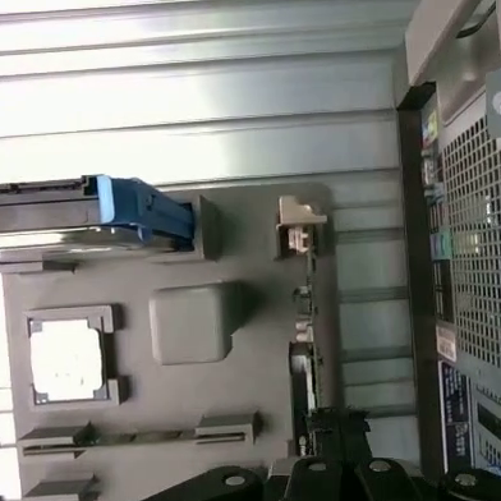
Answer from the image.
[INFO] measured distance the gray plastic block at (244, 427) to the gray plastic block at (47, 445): 12.1cm
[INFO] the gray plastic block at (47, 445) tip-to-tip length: 3.9cm
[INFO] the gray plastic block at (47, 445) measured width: 2.2cm
